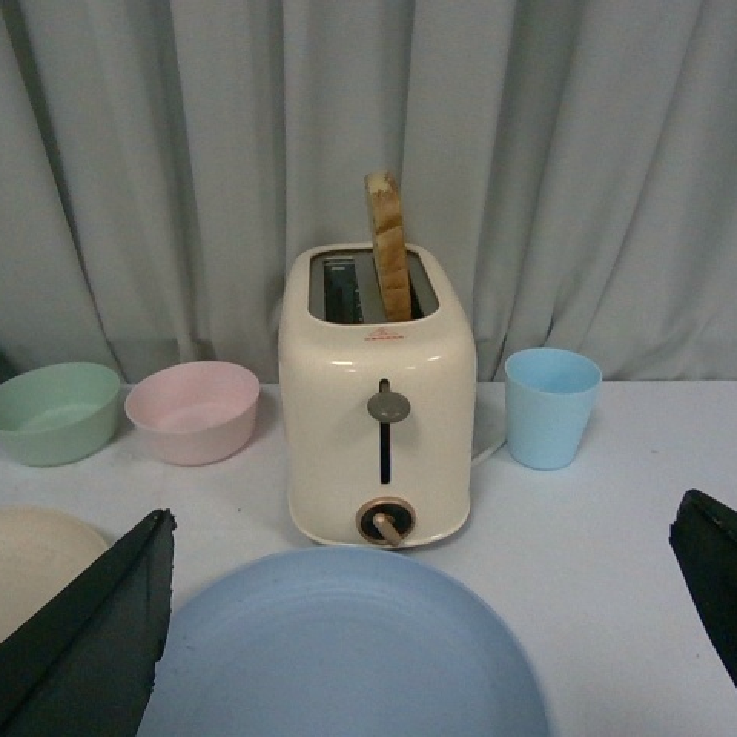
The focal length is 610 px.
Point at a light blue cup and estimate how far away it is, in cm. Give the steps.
Location: (558, 426)
Endpoints: (553, 349), (553, 469)
Size in pixels = 469 - 349 = 120 px
Real size ≈ 10.0 cm
Distance from the camera = focal length · real size / size in pixels = 610 · 10.0 / 120 = 50.8 cm
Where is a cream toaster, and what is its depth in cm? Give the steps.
Location: (376, 392)
Endpoints: (281, 394), (473, 394)
Size in pixels = 473 - 281 = 192 px
Real size ≈ 12.0 cm
Distance from the camera = focal length · real size / size in pixels = 610 · 12.0 / 192 = 38.1 cm
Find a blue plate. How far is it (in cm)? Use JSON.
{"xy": [315, 641], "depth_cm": 36.6}
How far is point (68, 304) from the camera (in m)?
0.574
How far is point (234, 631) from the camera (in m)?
0.368
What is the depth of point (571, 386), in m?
0.510
